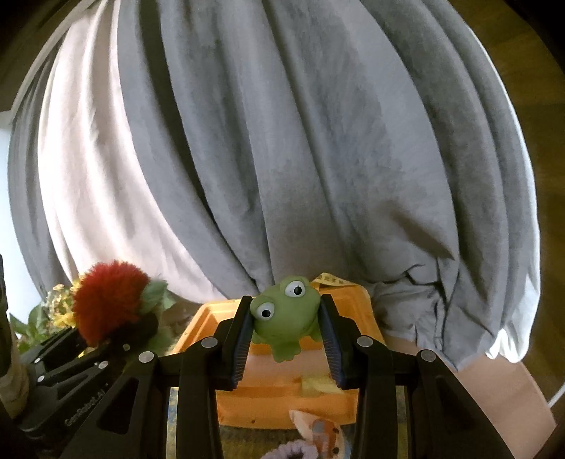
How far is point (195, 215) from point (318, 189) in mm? 205 millimetres
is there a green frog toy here yep
